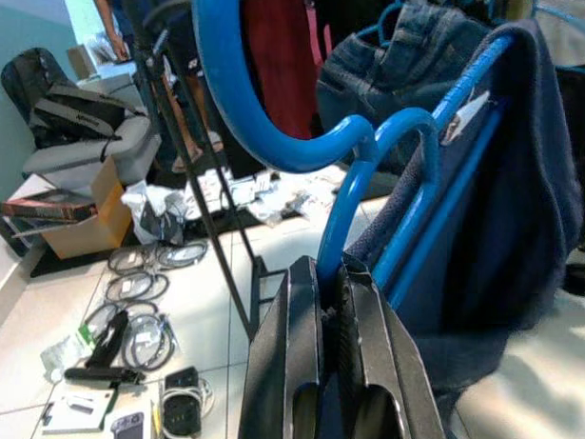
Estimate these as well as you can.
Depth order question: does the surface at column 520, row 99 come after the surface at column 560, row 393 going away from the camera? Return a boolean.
False
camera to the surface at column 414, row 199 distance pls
5.5 inches.
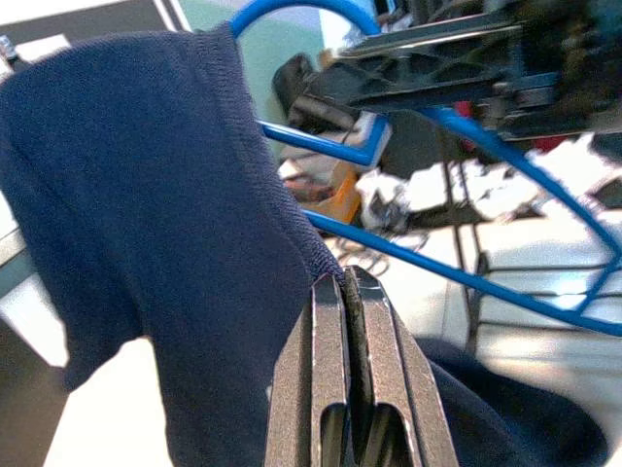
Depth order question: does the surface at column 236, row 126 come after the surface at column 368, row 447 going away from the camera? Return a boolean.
True
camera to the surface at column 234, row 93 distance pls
5.2 inches.
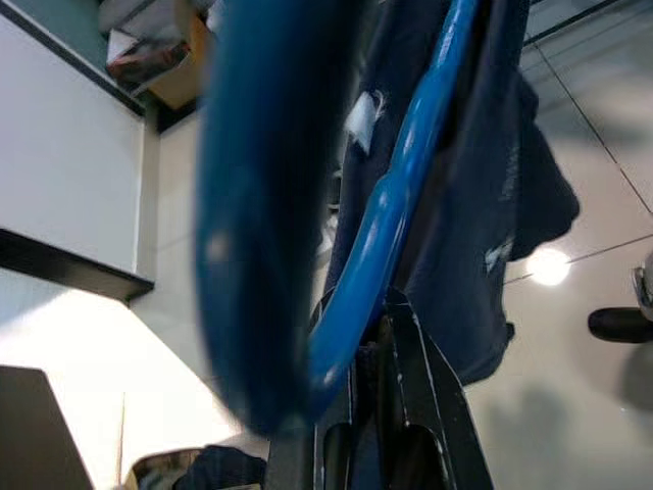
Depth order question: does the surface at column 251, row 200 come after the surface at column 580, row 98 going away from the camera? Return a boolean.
False
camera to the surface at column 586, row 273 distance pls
32.2 inches.
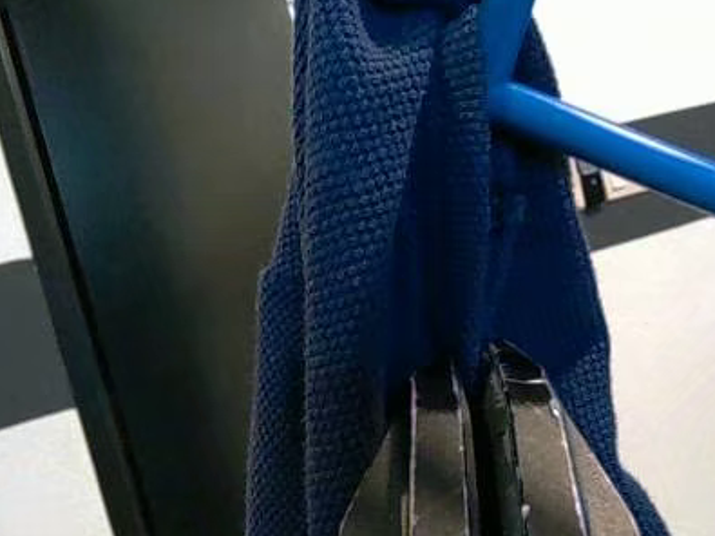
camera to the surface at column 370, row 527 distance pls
2.9 inches.
